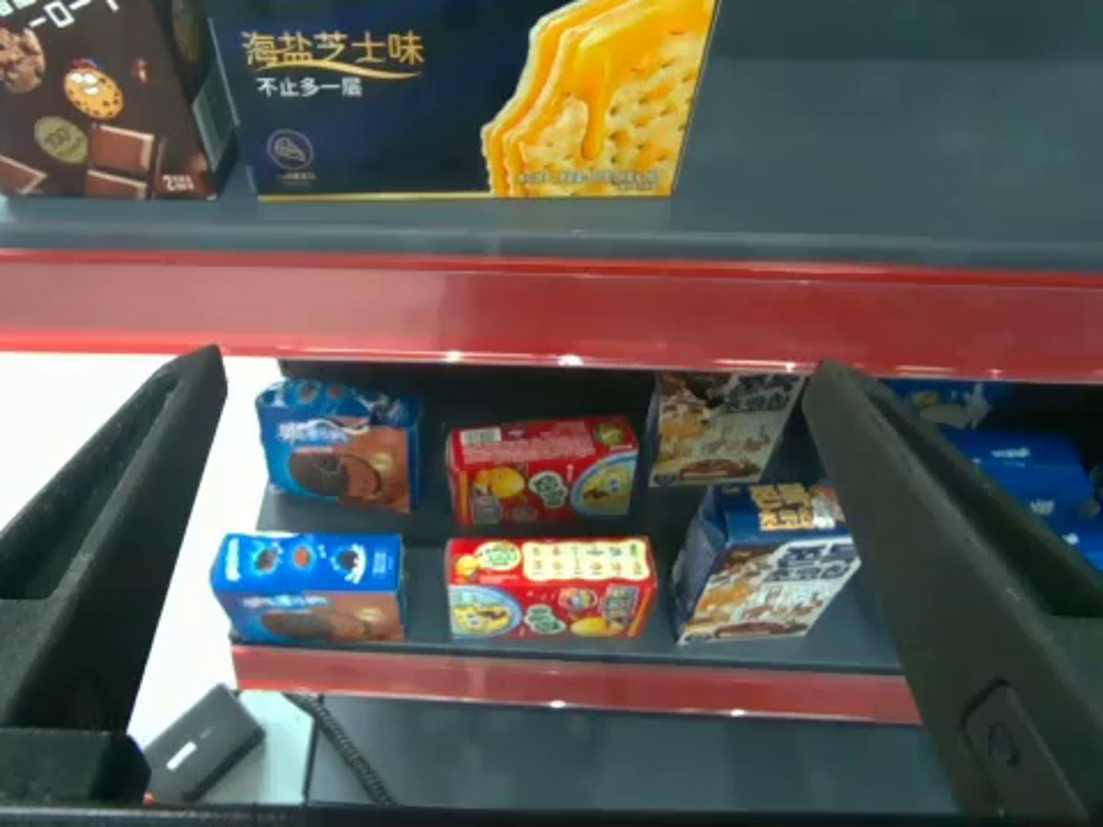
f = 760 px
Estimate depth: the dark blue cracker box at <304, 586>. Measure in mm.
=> about 508 mm
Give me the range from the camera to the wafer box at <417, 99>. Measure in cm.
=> about 23.3 cm
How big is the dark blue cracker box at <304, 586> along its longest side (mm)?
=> about 129 mm
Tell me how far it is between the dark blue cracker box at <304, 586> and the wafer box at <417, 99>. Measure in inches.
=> about 14.0 in
